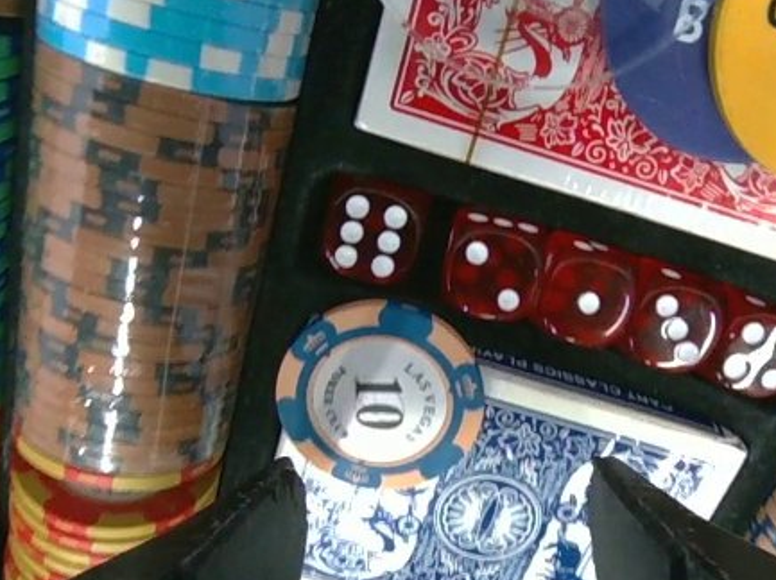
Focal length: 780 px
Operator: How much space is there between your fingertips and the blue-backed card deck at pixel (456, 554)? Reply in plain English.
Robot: The blue-backed card deck at pixel (456, 554) is located 2.7 centimeters from the end effector's fingertips.
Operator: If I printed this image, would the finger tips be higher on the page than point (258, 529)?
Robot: Yes.
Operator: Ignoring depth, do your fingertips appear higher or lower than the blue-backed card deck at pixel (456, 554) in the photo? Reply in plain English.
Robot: In the photo, the fingertips appear higher than the blue-backed card deck at pixel (456, 554).
